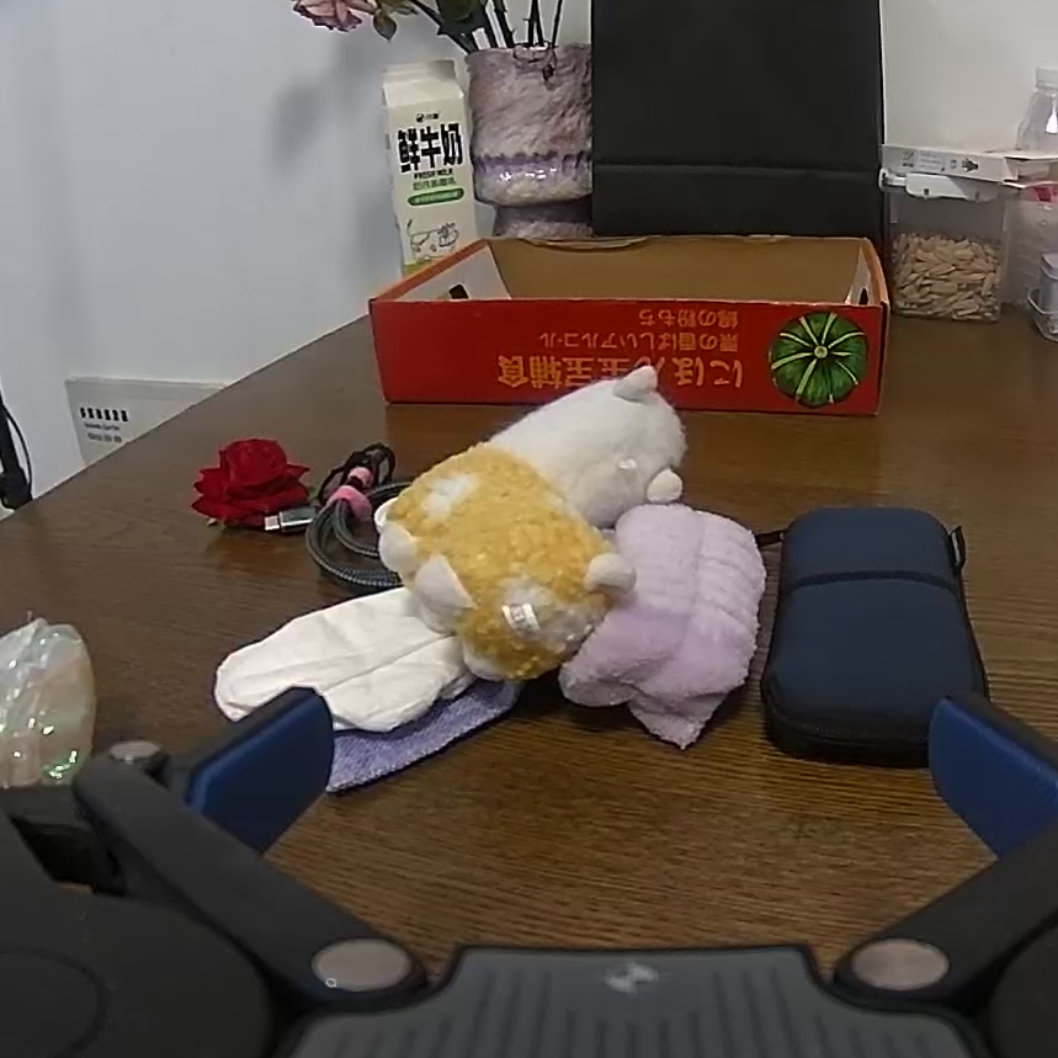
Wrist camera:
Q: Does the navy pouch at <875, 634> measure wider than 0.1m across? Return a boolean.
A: false
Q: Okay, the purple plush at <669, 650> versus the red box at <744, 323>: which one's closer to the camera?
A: the purple plush
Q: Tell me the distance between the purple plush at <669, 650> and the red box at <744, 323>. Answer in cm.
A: approx. 29.7cm
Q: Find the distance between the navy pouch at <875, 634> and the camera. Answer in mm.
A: approx. 293mm
